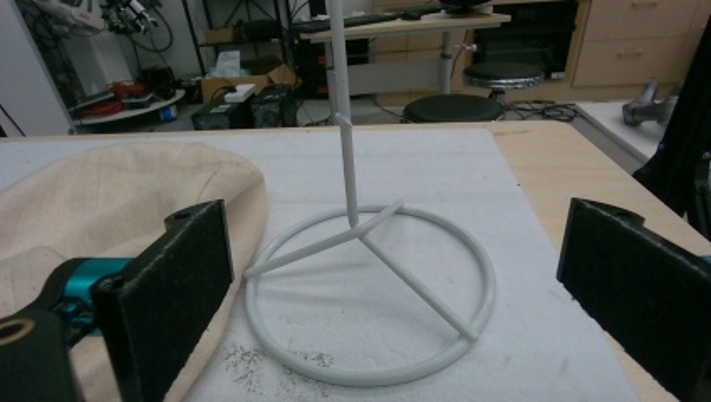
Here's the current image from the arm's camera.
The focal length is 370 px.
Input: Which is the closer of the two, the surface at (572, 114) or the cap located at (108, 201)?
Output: The cap located at (108, 201) is the nearer one.
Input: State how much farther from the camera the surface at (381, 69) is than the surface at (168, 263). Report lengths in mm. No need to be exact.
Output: That's about 1808 mm.
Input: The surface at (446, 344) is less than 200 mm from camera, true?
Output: yes
